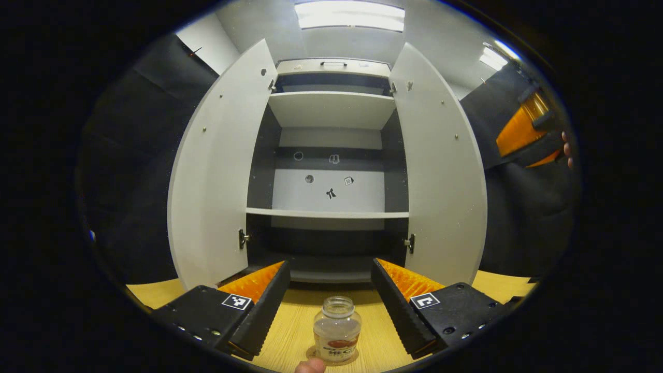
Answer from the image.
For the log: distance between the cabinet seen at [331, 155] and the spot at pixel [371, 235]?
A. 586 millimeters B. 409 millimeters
B.
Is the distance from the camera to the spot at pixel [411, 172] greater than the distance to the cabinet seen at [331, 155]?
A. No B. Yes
A.
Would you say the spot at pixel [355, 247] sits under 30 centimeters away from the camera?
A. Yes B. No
B.
